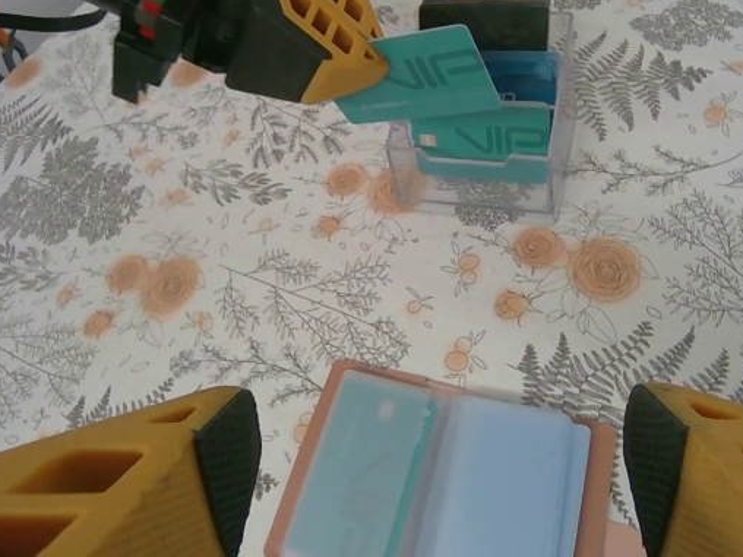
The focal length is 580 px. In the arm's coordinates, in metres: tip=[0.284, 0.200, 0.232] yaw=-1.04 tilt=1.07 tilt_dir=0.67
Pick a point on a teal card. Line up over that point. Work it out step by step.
Teal card: at (439, 75)
Going straight down, the gripper lands at: (556, 528)
Gap right in the image ≈ -0.024 m
Gap up in the image ≈ 0.184 m
Image right, in the arm's axes = (cos(yaw), sin(yaw)) = (cos(-1.04), sin(-1.04)) = (0.506, -0.862)
Image up, in the arm's axes = (-sin(yaw), cos(yaw)) = (0.862, 0.506)
Move = gap right * image right + gap up * image up = -0.024 * (0.506, -0.862) + 0.184 * (0.862, 0.506) = (0.146, 0.114) m
Goal = tip + move = (0.284, 0.200) + (0.146, 0.114) = (0.430, 0.314) m
Distance to move = sqrt(0.146^2 + 0.114^2) = 0.185 m
Lined up to begin with (within 0.02 m)? 0.185 >= 0.02, so no
